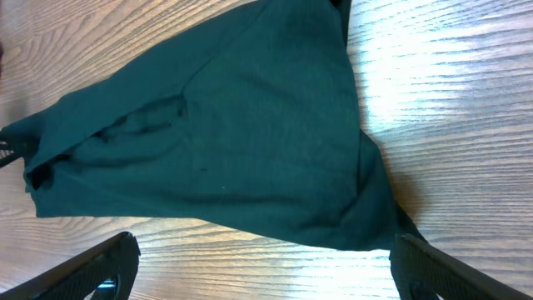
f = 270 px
How should I move, left or right, to get my gripper in line with the dark fabric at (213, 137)? Format: JSON
Answer:
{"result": "left"}
